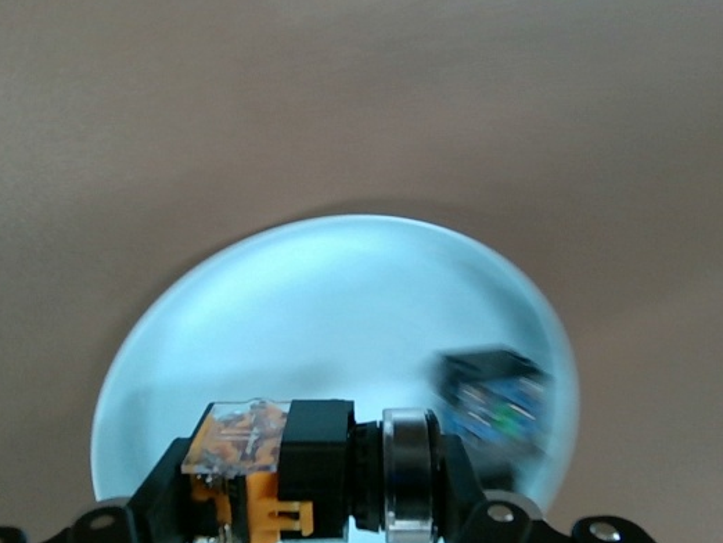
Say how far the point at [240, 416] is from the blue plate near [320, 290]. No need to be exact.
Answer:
7 cm
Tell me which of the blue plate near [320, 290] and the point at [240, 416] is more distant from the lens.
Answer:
the blue plate near [320, 290]
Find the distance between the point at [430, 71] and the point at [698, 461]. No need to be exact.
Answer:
24 cm
